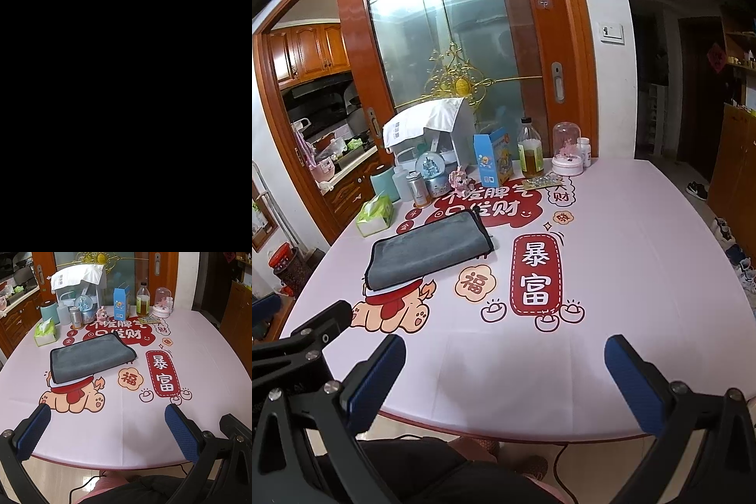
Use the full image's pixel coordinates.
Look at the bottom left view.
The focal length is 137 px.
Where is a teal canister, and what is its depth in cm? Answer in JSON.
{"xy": [49, 311], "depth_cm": 66.2}
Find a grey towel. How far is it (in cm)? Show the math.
Position in the image: (89, 357)
Opposite edges: (50, 368), (128, 346)
Size in the image = √((128 − 50)² + (368 − 346)²) = 81 px
Real size ≈ 30.2 cm
Depth = focal length × real size ÷ size in the image = 137 × 30.2 ÷ 81 = 51.1 cm
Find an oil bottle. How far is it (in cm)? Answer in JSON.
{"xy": [143, 301], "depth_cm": 65.3}
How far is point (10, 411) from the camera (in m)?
0.366
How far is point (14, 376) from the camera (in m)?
0.476
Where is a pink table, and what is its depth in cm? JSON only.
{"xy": [207, 357], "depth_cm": 47.6}
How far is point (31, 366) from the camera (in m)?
0.509
